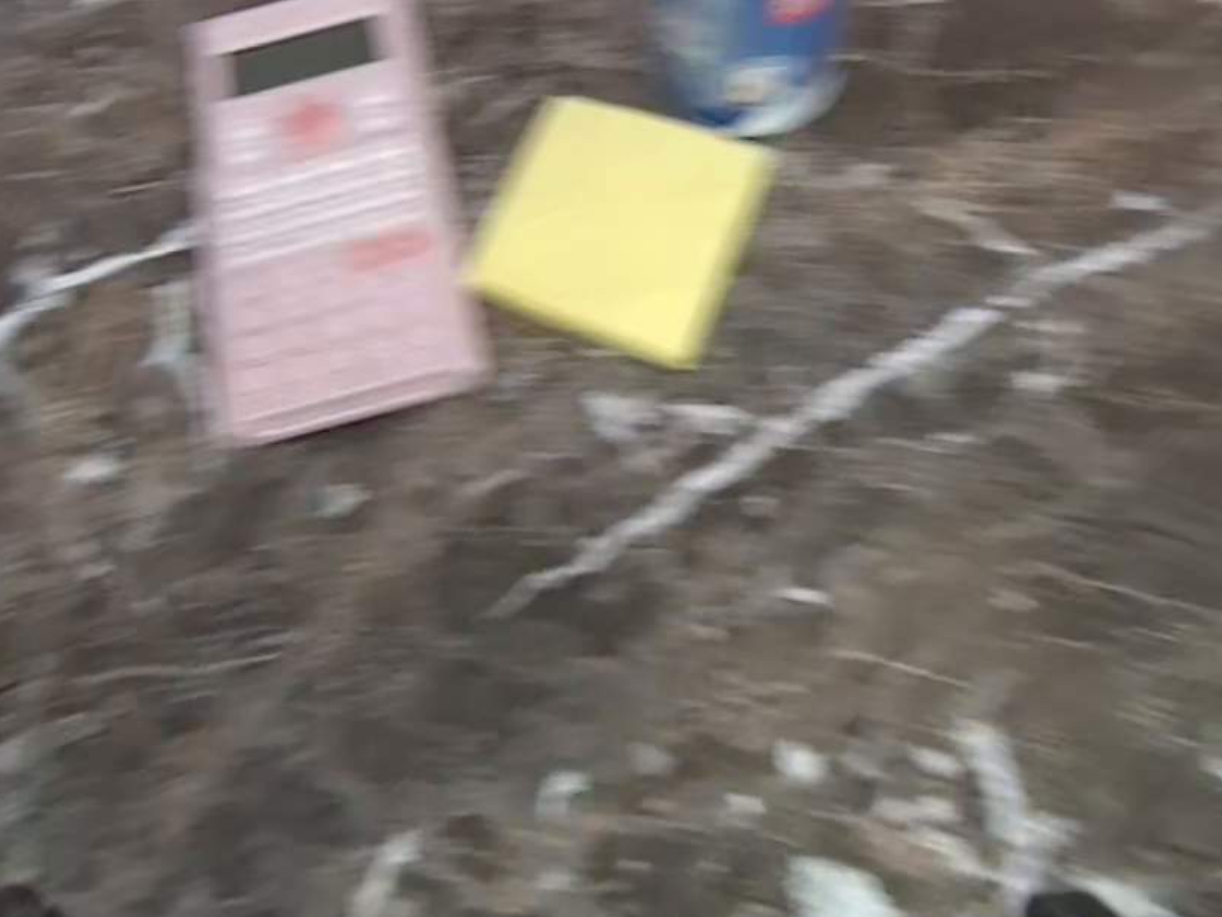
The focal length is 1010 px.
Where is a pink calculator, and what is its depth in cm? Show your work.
Location: (345, 318)
Edge pixels: (201, 233), (452, 183)
Span in the image = √((452 - 201)² + (233 - 183)²) = 256 px
True span ≈ 8.4 cm
Distance = focal length · true span / span in the image = 1010 · 8.4 / 256 = 33.1 cm
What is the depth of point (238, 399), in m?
0.31
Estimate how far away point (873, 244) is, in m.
0.32
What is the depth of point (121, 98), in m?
0.39
